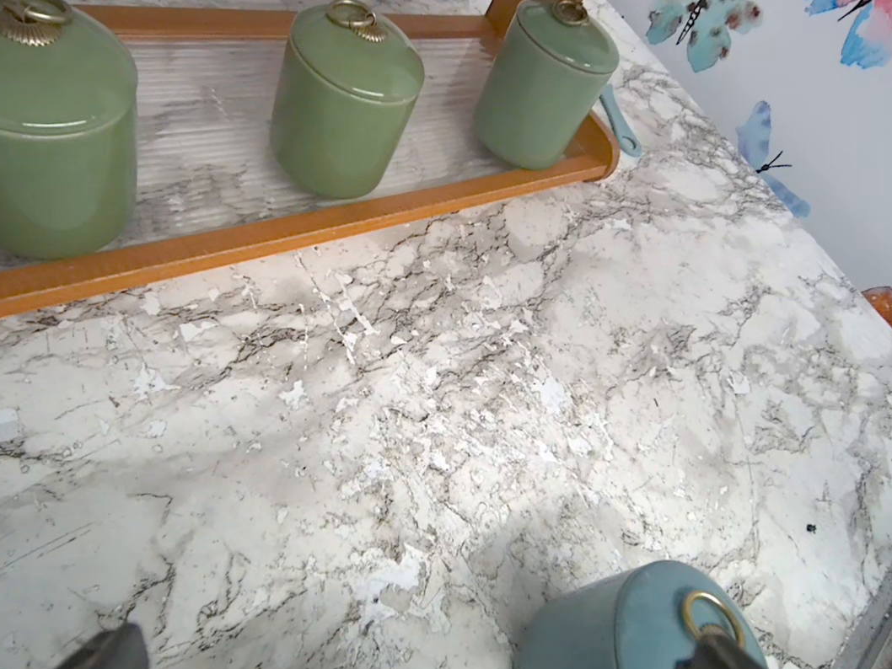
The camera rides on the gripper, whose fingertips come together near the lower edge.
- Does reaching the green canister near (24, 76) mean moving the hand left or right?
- Left.
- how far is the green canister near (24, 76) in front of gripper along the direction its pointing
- Roughly 154 mm.
